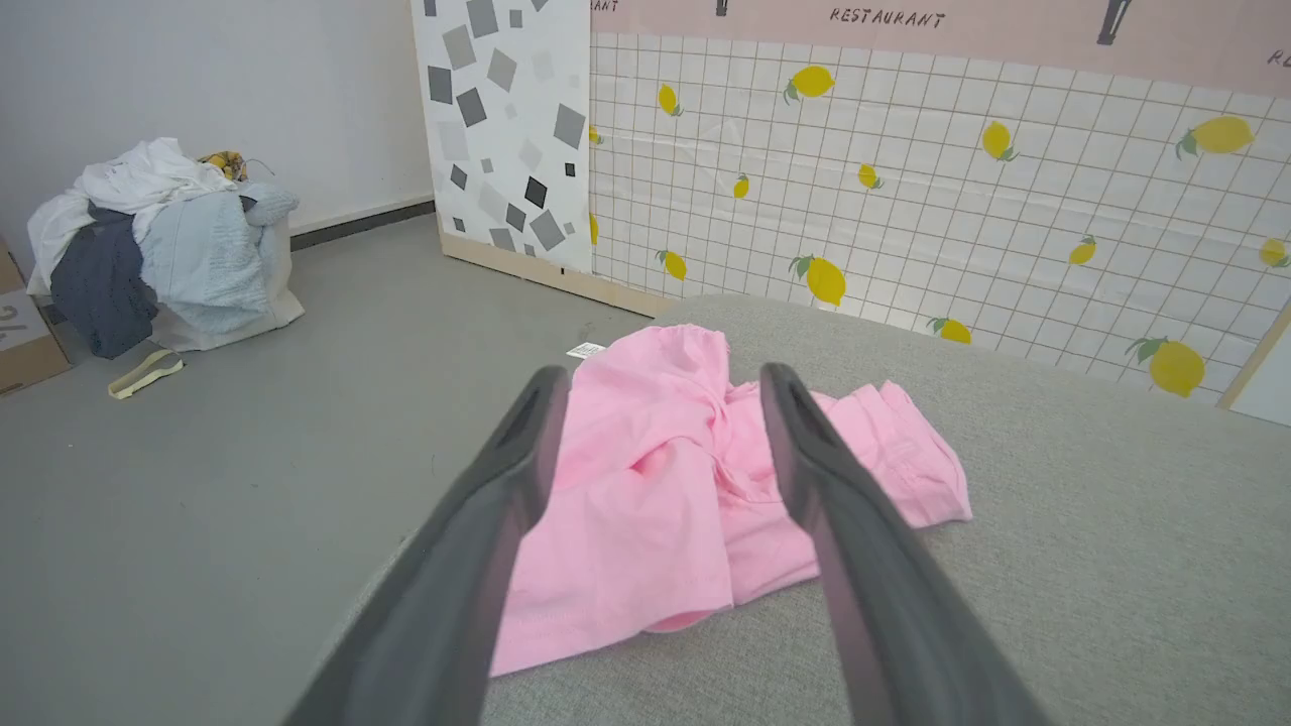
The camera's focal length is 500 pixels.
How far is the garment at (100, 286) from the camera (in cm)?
90.5
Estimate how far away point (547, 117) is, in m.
1.088
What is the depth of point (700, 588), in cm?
20.7
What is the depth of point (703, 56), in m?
0.886
